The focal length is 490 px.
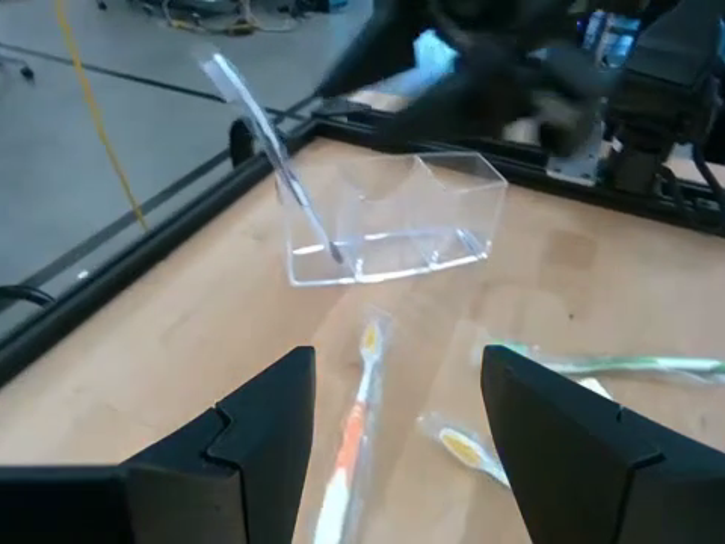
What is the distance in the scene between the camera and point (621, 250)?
0.47 metres

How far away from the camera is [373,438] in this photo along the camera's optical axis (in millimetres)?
304

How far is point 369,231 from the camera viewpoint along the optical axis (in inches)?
16.00

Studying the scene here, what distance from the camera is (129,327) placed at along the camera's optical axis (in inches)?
14.25

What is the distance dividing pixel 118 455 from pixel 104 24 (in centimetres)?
475.2

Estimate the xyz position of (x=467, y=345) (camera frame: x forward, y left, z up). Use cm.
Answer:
(36.9, -7.8, -5.5)

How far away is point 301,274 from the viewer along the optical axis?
41.9 centimetres

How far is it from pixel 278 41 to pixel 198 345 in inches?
159.93

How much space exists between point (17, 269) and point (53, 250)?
0.457 ft

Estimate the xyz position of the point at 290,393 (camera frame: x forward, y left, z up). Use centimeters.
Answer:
(8.1, 1.2, -2.0)

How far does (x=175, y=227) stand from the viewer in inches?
17.13

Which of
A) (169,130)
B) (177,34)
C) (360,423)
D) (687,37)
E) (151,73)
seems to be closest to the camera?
(360,423)

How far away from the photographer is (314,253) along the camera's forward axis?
0.44m

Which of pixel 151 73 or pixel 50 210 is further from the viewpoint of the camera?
pixel 151 73

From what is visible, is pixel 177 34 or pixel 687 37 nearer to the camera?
pixel 687 37

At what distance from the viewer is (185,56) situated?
11.657 ft

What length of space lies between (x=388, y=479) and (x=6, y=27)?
4936mm
